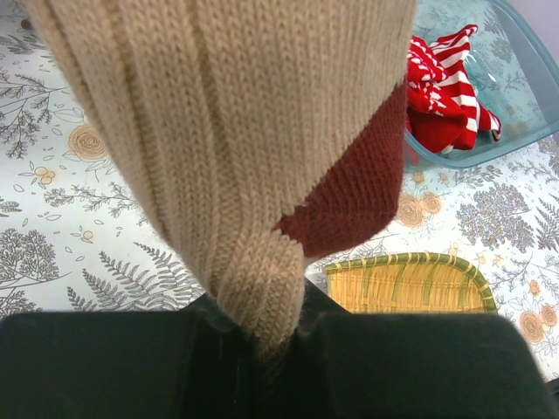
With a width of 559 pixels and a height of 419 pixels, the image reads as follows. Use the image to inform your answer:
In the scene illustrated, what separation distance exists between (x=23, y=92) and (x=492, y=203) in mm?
583

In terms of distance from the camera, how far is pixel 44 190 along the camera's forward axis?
29.9cm

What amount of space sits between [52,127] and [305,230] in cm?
34.1

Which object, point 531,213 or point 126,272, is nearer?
point 126,272

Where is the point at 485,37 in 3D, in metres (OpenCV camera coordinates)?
(0.393, -0.324, 0.625)

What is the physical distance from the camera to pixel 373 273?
350 millimetres

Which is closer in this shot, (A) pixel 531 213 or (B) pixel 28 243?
(B) pixel 28 243

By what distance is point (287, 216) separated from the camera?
61 millimetres

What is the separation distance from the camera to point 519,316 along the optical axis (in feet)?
1.425

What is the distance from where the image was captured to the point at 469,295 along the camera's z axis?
38.8 centimetres

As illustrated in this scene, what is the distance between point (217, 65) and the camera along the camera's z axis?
1.91 inches

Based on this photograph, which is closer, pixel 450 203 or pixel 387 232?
pixel 387 232

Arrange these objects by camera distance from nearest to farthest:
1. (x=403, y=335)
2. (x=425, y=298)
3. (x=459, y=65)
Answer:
(x=403, y=335) → (x=425, y=298) → (x=459, y=65)

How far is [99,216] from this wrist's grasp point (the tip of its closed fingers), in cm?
22.1

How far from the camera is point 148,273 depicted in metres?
0.305

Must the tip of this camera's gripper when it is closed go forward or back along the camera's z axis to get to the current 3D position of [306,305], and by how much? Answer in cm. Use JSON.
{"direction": "back", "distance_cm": 6.8}

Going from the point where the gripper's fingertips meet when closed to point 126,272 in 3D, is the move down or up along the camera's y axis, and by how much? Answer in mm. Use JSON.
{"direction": "down", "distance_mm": 35}

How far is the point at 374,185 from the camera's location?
72 millimetres

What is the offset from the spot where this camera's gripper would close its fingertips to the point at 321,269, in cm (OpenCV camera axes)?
(5.3, 4.2, 21.2)

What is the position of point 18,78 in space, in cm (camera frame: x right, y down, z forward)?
(-24.2, -12.7, 32.2)

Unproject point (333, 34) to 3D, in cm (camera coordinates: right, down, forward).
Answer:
(0.9, -2.7, 5.1)

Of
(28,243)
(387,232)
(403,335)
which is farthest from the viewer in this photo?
(387,232)

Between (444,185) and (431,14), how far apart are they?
0.337 m

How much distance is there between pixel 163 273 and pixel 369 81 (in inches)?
11.23

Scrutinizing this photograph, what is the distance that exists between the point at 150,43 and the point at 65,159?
1.046 ft

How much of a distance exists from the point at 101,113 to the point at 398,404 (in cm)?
5.4

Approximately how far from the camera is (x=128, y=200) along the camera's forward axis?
1.051ft
